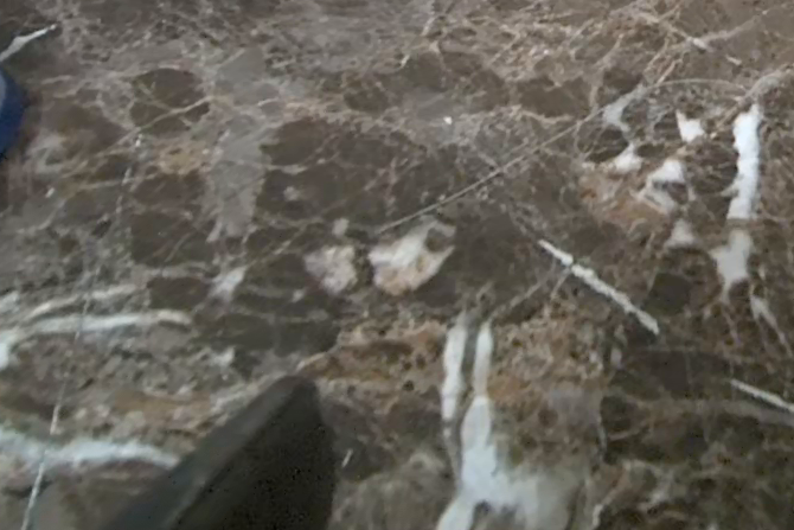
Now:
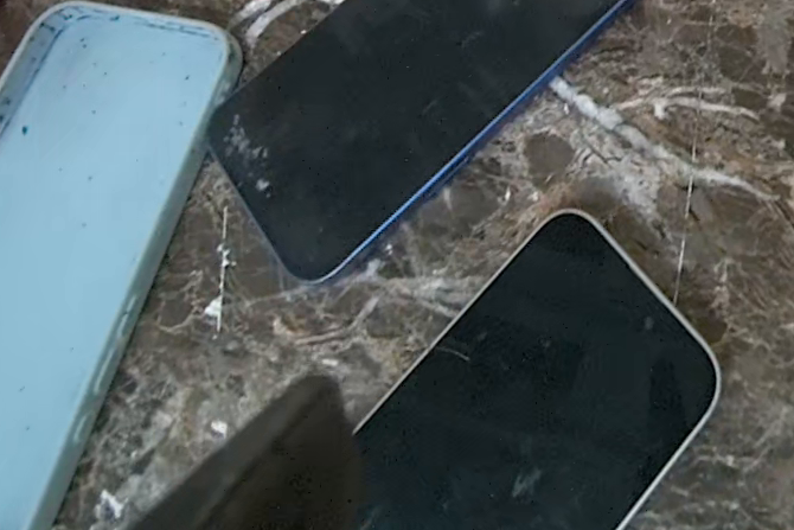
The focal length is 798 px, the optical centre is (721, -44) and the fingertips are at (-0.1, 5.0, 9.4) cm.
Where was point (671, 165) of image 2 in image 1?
[4, 453]
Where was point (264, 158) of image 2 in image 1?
out of view
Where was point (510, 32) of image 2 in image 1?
out of view
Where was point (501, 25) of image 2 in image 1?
out of view
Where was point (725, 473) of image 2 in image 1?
out of view
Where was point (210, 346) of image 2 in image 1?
out of view
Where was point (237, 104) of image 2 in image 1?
out of view
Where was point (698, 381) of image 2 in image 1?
out of view
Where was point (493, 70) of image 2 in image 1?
out of view
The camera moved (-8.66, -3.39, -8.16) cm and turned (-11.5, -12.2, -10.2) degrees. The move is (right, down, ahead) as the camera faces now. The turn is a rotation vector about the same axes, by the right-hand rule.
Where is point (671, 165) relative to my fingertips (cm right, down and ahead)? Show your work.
In image 1: (4, 453)
Lens distortion: small
Corrected for the turn = (4, 453) rotated by (11.5, 12.2, 10.2) degrees = (258, 112)
Shift in x = 258 − 671 = -413 px
Pixels from centre = 258 − 721 = -463 px
Depth = (focal length × move right − pixels from centre × move ahead) / shift = (798 × (-8.66) − (-463) × (-8.16)) / (-413) = (-6910.68 − 3778.08) / (-413) = -10688.76 / (-413) = 25.9 cm
Right of the camera ≈ -1.6 cm
Down from the camera ≈ 6.3 cm
Offset = (right, down, depth) − fingertips = (-1.6, 6.3, 25.9) − (-0.1, 5.0, 9.4) = (-1.5, 1.3, 16.5) cm
Between the fingers? no
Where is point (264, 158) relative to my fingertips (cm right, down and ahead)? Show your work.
In image 1: out of view, so can't triangulate
Estimated depth ≈ 25.9 cm
Right of the camera ≈ -14.9 cm
Down from the camera ≈ 6.1 cm
Offset = (right, down, depth) − fingertips = (-14.9, 6.1, 25.9) − (-0.1, 5.0, 9.4) = (-14.8, 1.1, 16.5) cm
Between the fingers? no
